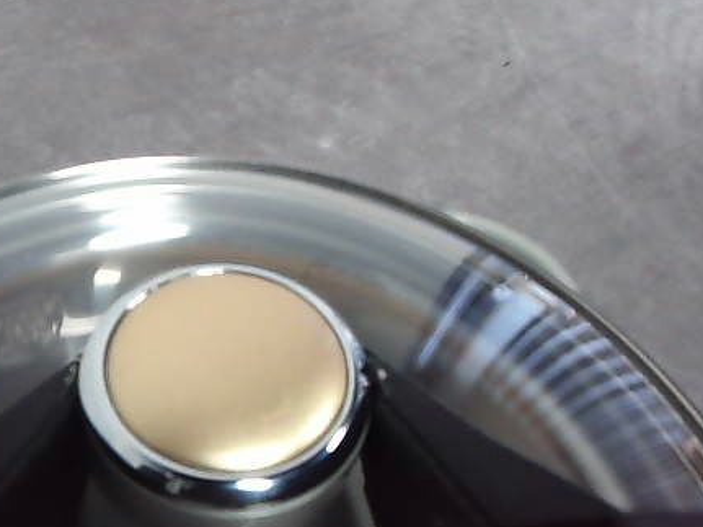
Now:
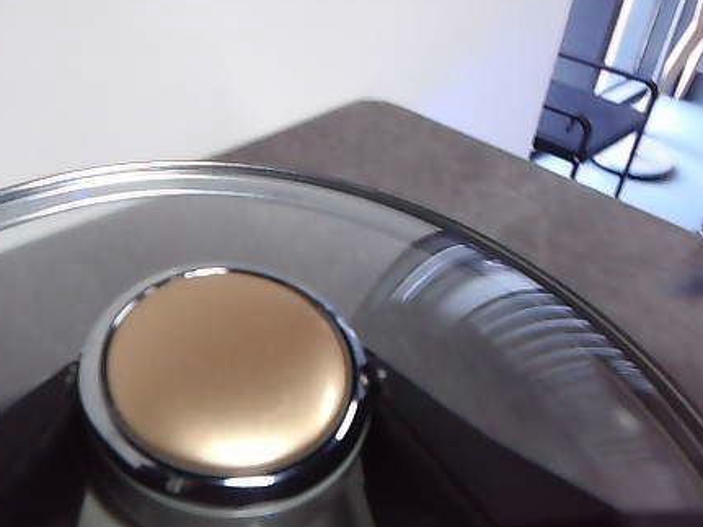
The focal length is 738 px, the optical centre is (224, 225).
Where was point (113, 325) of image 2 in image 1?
moved
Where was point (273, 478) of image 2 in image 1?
moved
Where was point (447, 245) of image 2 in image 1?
moved
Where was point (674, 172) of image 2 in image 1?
out of view
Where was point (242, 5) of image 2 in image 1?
out of view
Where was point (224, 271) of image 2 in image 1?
moved
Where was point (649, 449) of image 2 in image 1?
moved
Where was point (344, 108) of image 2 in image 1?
out of view
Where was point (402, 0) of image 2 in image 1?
out of view
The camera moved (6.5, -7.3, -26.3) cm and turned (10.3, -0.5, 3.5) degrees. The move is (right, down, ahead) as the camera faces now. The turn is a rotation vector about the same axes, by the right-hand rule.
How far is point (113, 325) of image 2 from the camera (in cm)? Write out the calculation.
Match in image 1: it moved, so can't triangulate
Depth ≈ 10.9 cm
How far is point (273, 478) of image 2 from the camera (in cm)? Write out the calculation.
Match in image 1: it moved, so can't triangulate
Depth ≈ 8.9 cm
